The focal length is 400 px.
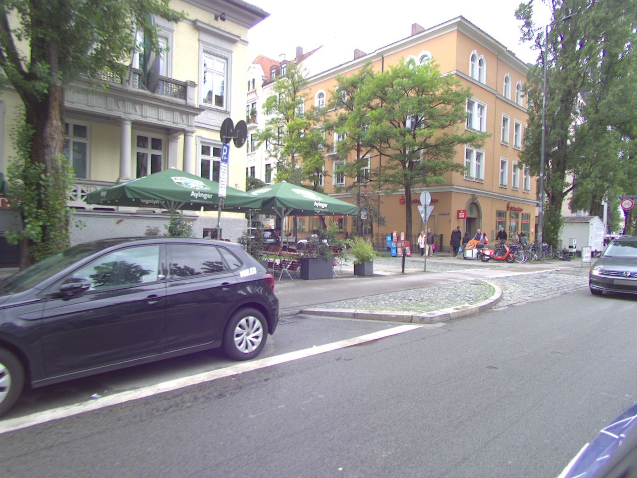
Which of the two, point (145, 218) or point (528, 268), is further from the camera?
point (528, 268)

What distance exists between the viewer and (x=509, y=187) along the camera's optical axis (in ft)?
123

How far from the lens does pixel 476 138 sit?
89.4 feet

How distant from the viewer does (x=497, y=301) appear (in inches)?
356

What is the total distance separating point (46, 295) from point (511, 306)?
8.62 m

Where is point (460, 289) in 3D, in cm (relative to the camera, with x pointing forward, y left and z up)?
(1049, -364, -124)

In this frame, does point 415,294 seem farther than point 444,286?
No

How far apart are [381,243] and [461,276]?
2186 cm

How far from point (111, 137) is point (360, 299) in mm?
11127

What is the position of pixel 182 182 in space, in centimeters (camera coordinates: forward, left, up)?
(939, 328, 130)

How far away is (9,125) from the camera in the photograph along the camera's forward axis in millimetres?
7150

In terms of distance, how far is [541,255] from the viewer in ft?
83.9

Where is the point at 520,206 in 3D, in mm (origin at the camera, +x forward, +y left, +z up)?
(38885, -18982, 2946)

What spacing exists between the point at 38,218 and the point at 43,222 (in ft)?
0.46

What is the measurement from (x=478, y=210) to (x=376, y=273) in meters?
23.0

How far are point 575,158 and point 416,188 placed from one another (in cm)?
1066

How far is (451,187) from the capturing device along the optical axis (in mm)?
30833

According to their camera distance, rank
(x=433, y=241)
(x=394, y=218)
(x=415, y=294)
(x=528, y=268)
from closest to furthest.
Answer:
(x=415, y=294) < (x=528, y=268) < (x=433, y=241) < (x=394, y=218)

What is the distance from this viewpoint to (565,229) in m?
32.3

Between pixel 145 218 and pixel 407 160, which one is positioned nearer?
pixel 145 218

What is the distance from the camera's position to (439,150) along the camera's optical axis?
28207 mm

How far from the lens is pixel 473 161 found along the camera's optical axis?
3267 cm

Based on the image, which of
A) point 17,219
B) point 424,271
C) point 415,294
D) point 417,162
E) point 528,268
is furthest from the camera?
point 417,162
